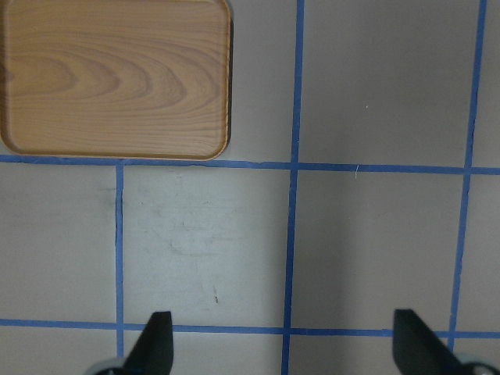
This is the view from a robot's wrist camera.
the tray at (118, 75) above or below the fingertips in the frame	above
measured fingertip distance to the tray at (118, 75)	43.1 centimeters
